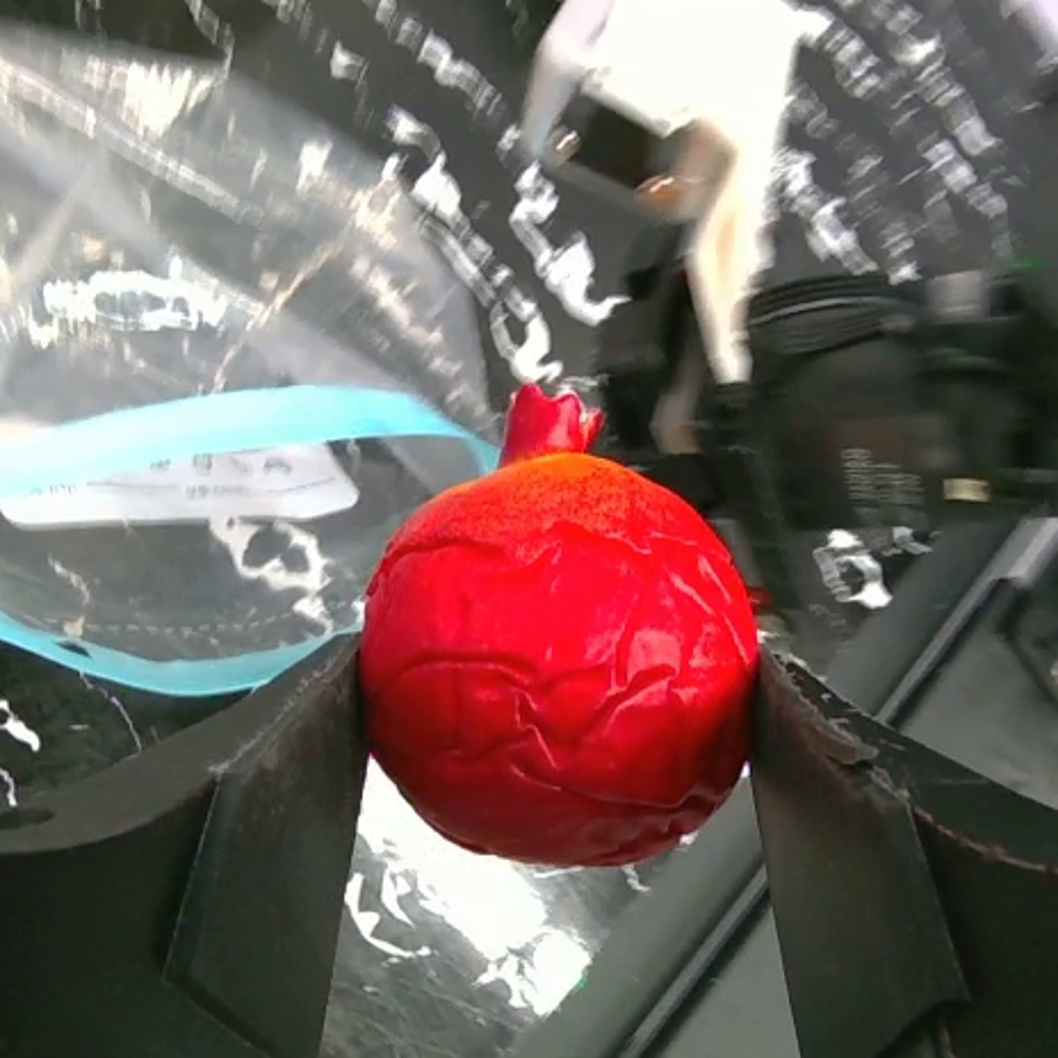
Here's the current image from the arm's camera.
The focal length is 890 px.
would the red fruit be more than 10 cm across

no

Could you check which is nearer to the camera, the red fruit or the label at (293, 482)?

the red fruit

